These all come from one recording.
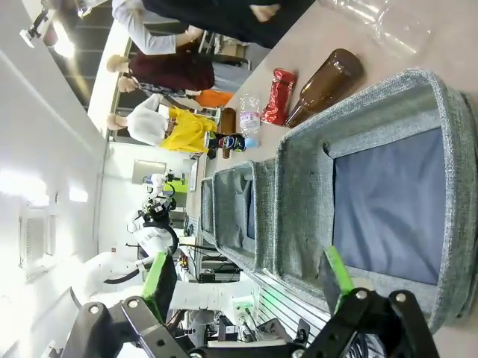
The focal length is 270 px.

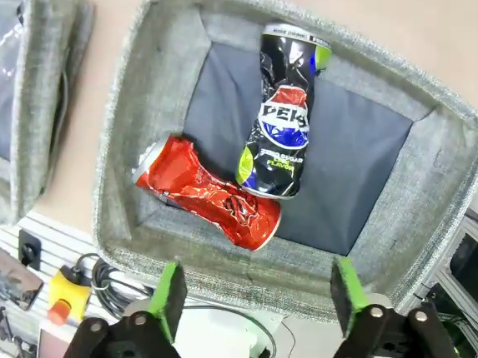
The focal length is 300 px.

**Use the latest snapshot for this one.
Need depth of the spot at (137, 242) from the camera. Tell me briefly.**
The spot at (137, 242) sits 25.6 cm from the camera.

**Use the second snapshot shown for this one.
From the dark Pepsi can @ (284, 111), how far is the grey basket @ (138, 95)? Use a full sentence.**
The straight-line distance between the dark Pepsi can @ (284, 111) and the grey basket @ (138, 95) is 11.9 cm.

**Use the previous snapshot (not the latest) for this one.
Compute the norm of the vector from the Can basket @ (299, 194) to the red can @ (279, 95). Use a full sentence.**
The Can basket @ (299, 194) and the red can @ (279, 95) are 25.0 cm apart.

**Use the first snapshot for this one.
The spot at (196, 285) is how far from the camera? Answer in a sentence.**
The distance from the camera to the spot at (196, 285) comes out to 97.9 cm.

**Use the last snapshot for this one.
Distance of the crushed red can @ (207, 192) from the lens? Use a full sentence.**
The crushed red can @ (207, 192) is at a depth of 25.0 cm.

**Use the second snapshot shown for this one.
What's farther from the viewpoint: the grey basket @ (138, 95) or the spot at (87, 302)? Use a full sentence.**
Comparing the spot at (87, 302) and the grey basket @ (138, 95), the more distant object is the spot at (87, 302).

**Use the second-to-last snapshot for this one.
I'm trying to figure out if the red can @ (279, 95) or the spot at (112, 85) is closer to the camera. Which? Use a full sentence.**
The nearer to the camera, of the red can @ (279, 95) and the spot at (112, 85), is the red can @ (279, 95).

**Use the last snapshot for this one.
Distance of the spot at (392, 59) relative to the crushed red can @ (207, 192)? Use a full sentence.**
The vector from the crushed red can @ (207, 192) to the spot at (392, 59) has a length of 17.6 cm.

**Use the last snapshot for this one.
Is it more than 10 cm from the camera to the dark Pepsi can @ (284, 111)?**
Yes.

